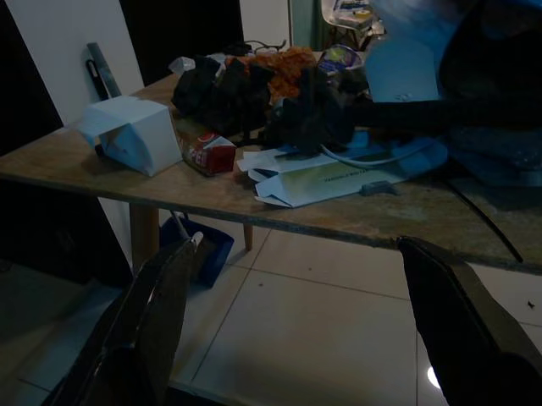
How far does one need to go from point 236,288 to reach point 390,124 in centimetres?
99.2

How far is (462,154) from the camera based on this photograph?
0.307m

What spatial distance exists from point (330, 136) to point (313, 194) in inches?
2.74

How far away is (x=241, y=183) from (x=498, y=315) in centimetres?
28.7

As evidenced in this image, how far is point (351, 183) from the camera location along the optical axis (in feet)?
1.014

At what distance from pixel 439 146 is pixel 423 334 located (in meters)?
0.265

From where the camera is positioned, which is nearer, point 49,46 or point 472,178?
point 472,178

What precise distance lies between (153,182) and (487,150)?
1.034 ft

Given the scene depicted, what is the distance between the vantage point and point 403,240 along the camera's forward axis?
0.113 m

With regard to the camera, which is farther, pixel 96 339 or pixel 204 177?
pixel 204 177

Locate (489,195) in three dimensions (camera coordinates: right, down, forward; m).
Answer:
(0.183, -0.003, 0.289)

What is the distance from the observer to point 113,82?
0.960 meters

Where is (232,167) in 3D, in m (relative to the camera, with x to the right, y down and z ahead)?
(-0.043, -0.035, 0.368)

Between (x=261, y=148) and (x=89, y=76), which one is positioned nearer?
(x=261, y=148)

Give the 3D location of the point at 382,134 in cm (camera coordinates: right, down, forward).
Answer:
(11.2, -6.7, 35.2)

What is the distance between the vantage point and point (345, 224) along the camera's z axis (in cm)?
27.5

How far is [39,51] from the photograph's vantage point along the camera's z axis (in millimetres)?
816

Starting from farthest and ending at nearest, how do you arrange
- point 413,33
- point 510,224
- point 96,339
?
1. point 413,33
2. point 510,224
3. point 96,339

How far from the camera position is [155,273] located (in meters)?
0.082

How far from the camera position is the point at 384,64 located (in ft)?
1.157

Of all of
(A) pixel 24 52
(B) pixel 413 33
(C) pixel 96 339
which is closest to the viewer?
(C) pixel 96 339

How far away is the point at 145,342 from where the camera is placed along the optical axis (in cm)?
7.0
